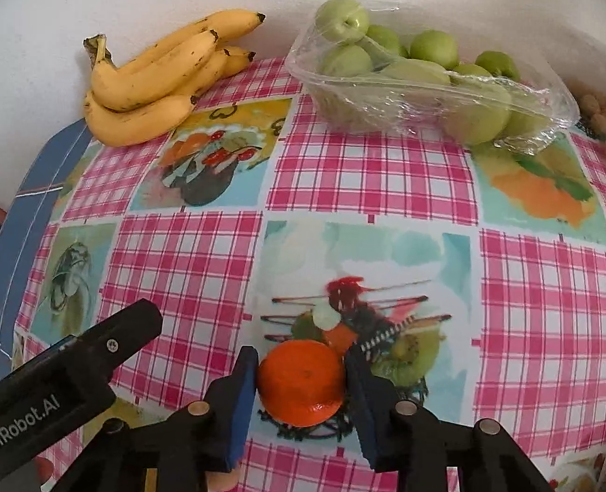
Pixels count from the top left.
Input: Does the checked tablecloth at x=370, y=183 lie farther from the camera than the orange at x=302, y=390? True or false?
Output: True.
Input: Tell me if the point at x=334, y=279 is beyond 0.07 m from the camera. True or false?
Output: True.
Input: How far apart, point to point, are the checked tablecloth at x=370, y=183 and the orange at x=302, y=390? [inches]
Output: Close to 4.6 in.
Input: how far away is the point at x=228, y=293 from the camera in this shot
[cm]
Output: About 15.3 cm from the camera.
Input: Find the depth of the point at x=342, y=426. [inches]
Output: Somewhere near 4.4 in.
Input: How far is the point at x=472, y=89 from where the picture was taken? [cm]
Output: Close to 11.6 cm.
